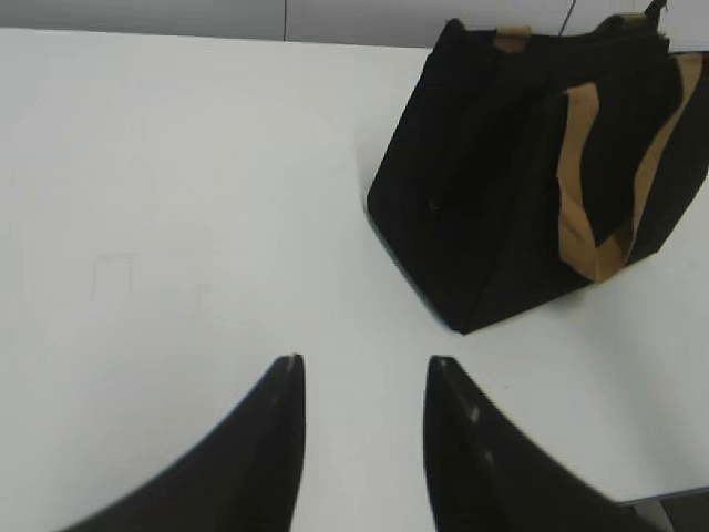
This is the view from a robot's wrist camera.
Input: Report the depth value at the bag @ <497, 188>. Reply in plain English.
Output: Looking through the camera, the bag @ <497, 188> is about 32.8 cm away.
Input: am I lined up on the bag @ <497, 188> to within 4 cm
Output: No
